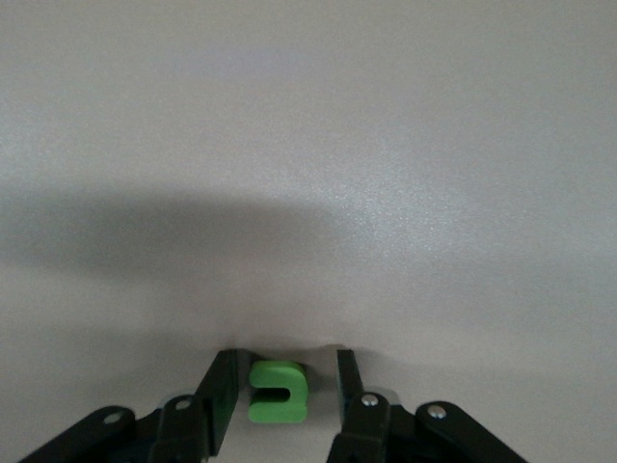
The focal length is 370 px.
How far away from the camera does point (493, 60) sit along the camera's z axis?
0.16m

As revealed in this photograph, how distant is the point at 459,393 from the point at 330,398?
0.06 m

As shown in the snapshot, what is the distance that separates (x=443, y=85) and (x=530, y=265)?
0.09 m

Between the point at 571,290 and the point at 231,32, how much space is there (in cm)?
18.6

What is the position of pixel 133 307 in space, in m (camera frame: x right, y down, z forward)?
(-0.072, 0.030, 0.152)

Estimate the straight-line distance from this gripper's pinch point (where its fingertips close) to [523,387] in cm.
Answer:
10.8

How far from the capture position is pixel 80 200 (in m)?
0.15

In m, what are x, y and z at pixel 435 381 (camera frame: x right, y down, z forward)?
(0.055, 0.065, 0.163)

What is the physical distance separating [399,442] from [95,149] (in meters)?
0.15

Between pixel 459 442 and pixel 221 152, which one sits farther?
pixel 221 152

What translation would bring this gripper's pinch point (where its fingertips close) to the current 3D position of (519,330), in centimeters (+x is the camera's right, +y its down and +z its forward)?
(10.4, -1.6, 0.2)

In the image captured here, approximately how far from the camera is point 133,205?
0.496ft

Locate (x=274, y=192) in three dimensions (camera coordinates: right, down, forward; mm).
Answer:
(-15, -17, 156)

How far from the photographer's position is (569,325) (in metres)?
0.17

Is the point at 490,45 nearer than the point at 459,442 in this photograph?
No

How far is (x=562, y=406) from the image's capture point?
0.17 m

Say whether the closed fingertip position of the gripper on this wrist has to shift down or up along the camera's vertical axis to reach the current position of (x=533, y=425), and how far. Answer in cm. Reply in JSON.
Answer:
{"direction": "down", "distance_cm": 2.8}

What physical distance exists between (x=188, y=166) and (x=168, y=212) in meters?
0.02

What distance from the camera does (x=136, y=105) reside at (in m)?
0.15

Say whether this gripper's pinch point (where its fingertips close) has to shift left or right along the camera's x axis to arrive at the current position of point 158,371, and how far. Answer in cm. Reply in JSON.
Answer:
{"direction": "left", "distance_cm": 5.2}

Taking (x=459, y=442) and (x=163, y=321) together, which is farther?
(x=163, y=321)

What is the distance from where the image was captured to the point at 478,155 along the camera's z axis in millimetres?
162

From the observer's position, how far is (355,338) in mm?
160

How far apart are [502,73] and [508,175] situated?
44 millimetres

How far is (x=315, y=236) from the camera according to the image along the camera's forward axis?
158 millimetres
